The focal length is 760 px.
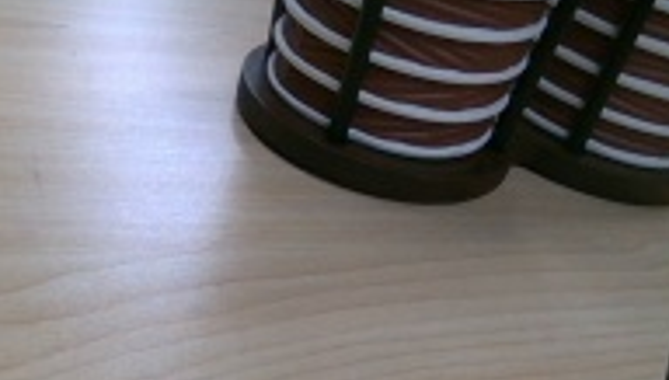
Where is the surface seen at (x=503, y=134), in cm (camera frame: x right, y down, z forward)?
(6.0, -1.9, 28.7)

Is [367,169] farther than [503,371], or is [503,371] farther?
[367,169]

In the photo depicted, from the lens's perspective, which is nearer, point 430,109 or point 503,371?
point 503,371

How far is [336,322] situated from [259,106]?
9.8 centimetres

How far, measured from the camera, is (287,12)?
0.271 meters

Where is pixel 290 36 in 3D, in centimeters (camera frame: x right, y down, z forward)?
(-1.6, -5.3, 26.8)

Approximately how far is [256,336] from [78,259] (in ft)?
0.169

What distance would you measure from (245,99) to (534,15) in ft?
0.330

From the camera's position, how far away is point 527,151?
1.012ft

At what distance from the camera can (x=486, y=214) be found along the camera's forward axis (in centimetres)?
27.3

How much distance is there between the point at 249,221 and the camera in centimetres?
22.9

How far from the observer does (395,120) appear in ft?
0.836

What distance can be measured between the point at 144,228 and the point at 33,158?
46mm

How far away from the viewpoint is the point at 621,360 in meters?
0.223

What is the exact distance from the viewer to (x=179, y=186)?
0.235 meters

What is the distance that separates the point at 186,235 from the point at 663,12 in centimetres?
18.1

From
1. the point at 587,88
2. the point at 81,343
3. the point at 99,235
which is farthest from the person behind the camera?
the point at 587,88

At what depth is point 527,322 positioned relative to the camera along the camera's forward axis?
0.226m

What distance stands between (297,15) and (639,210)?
15.2 cm

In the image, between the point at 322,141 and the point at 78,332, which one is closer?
the point at 78,332

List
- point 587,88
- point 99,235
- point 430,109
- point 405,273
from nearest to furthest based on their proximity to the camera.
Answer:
point 99,235
point 405,273
point 430,109
point 587,88

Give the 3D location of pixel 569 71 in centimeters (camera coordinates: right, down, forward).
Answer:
(8.6, -4.4, 30.2)

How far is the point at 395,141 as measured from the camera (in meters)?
0.259
